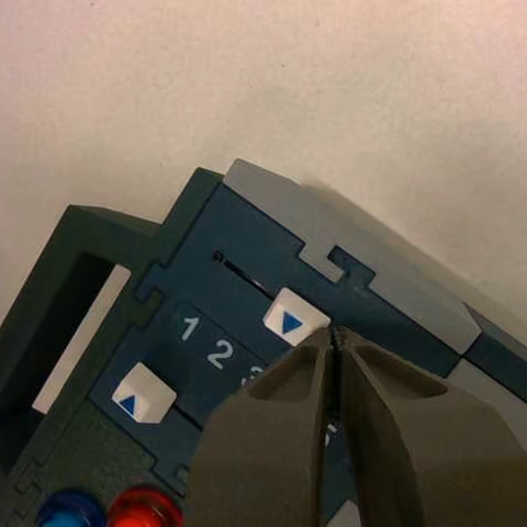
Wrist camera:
**Question:** Looking at this photo, what's the depth of the top slider at (295, 321), in m? No need to be exact.
**Answer:** about 0.16 meters

**Question:** How wide do my fingers need to spread to hold the bottom slider at (144, 393), in m? No need to be exact.
**Answer:** about 0.02 meters

**Question:** For this image, determine the depth of the bottom slider at (144, 393). Use m. No need to be exact.
**Answer:** about 0.16 meters

